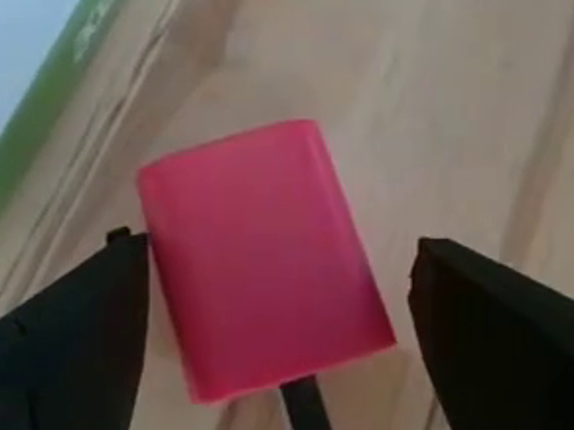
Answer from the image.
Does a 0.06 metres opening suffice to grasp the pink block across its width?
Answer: Yep.
